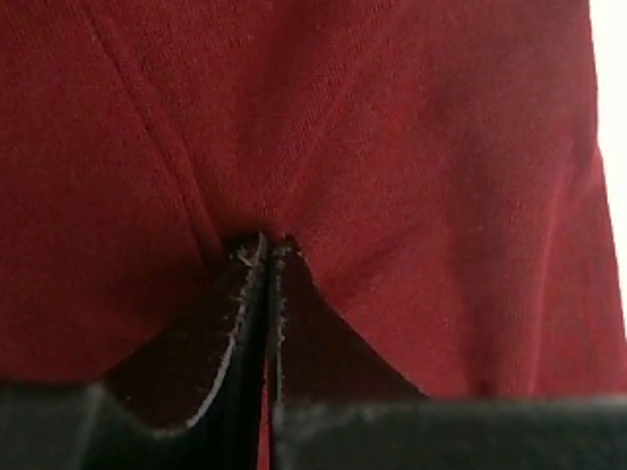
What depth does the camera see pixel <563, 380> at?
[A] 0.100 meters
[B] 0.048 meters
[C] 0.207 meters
C
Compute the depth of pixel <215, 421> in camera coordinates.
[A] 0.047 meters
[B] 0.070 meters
B
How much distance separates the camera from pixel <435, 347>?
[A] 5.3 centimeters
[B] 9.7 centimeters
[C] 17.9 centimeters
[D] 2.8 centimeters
C
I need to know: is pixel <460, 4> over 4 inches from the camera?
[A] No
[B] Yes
B
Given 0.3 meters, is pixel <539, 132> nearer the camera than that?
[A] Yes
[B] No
A
